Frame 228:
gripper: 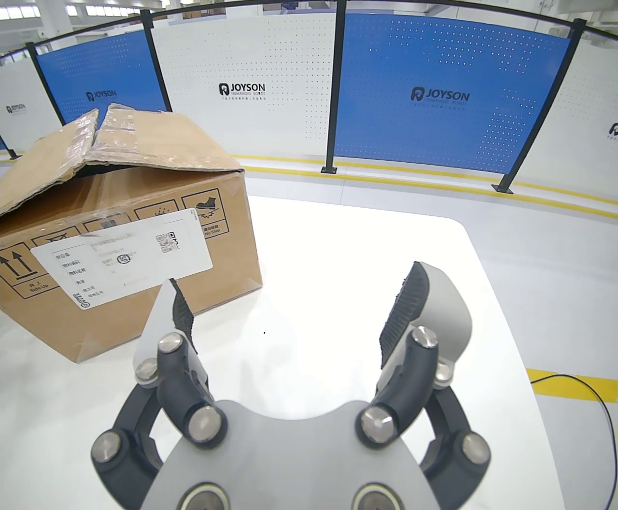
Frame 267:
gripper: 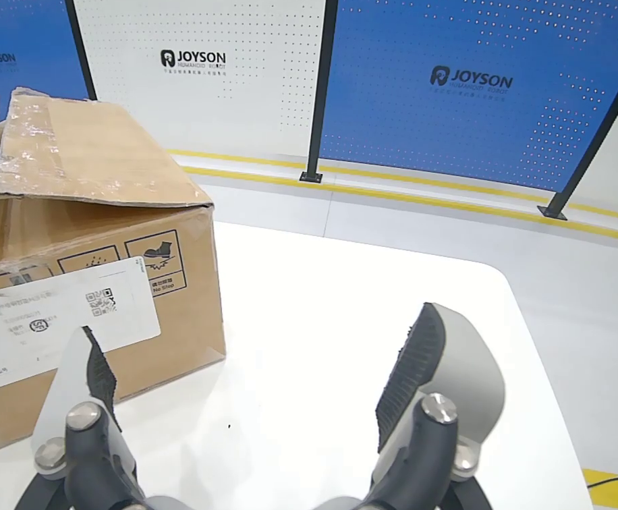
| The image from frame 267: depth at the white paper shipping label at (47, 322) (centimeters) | 18 |
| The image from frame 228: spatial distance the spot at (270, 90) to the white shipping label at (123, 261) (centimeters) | 212 |
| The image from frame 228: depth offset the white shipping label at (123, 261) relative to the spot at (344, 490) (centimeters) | 16 |
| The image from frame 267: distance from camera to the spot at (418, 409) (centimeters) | 8 |
